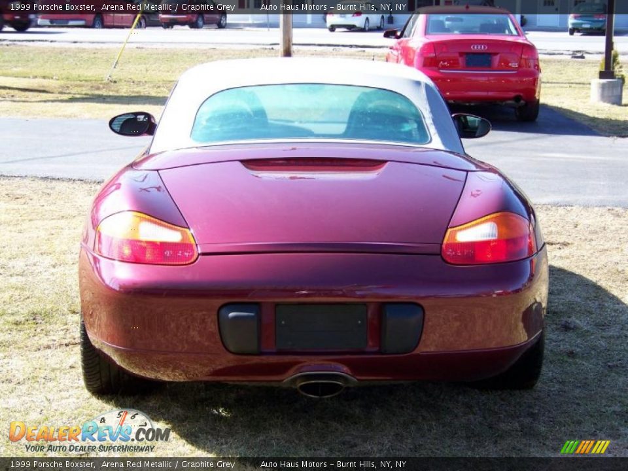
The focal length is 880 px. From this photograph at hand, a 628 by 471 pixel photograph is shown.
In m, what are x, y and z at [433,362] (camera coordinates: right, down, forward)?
(0.39, 0.41, 2.87)

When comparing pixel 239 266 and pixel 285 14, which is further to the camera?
pixel 285 14

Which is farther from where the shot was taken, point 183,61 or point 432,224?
point 183,61

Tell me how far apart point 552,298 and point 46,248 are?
3.24m

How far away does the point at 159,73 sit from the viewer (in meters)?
19.4

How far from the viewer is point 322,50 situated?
26.9 metres

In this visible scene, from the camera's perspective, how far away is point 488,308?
9.39 feet

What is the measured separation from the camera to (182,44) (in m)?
28.4

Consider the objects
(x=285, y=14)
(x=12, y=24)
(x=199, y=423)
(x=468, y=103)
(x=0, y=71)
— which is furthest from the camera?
(x=12, y=24)

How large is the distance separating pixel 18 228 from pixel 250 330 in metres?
4.07

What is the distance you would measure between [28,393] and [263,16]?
163ft

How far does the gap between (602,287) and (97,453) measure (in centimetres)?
320

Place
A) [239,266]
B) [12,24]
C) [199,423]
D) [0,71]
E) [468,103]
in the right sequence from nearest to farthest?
[239,266] → [199,423] → [468,103] → [0,71] → [12,24]

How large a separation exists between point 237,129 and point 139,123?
39.6 inches

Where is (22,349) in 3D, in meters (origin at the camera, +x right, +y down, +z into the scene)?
(-1.33, 0.52, 4.01)

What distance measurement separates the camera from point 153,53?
24.1 meters

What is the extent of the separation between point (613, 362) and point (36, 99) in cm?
1259

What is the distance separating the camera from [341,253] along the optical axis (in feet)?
9.16

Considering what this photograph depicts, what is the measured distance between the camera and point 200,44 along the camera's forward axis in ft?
94.9

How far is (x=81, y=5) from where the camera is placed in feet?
126

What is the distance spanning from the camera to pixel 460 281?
283 cm

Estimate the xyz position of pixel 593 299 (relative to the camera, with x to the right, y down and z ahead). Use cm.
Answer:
(155, 35, 488)

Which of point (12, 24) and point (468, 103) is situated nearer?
point (468, 103)
